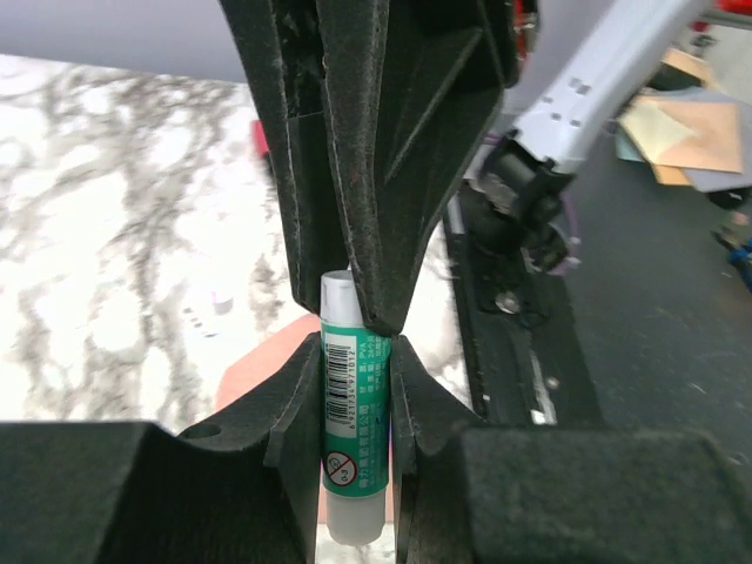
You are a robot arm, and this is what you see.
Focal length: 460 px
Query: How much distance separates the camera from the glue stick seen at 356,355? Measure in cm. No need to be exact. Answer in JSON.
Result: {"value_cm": 12}
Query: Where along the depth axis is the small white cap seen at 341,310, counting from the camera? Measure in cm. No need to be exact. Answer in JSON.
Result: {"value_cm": 12}
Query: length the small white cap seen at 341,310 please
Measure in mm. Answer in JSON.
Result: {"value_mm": 14}
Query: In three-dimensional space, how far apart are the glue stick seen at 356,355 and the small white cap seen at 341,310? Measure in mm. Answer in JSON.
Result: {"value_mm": 12}
